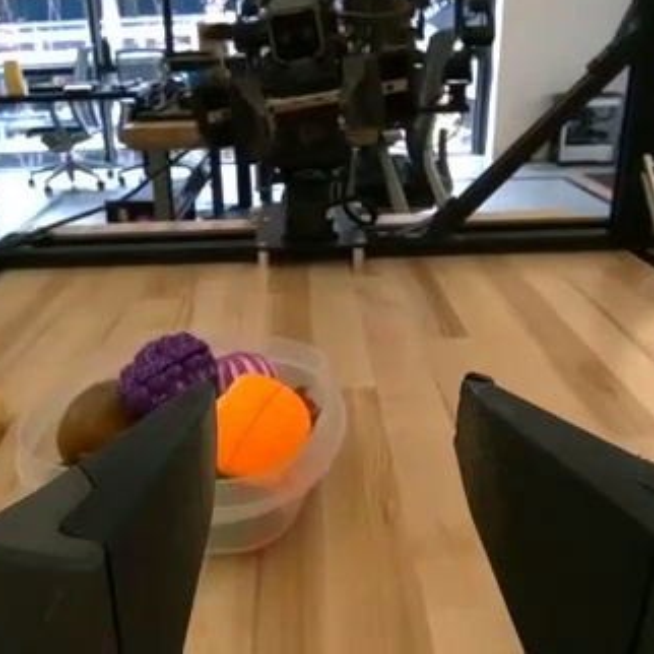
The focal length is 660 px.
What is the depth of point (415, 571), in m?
0.315
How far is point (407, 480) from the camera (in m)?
0.379
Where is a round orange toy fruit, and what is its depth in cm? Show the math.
Location: (267, 423)
Edge pixels: (265, 376), (265, 472)
Span in pixels = 472 - 376 = 96 px
Real span ≈ 4.6 cm
Depth = focal length · real span / span in pixels = 660 · 4.6 / 96 = 31.6 cm
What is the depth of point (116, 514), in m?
0.063
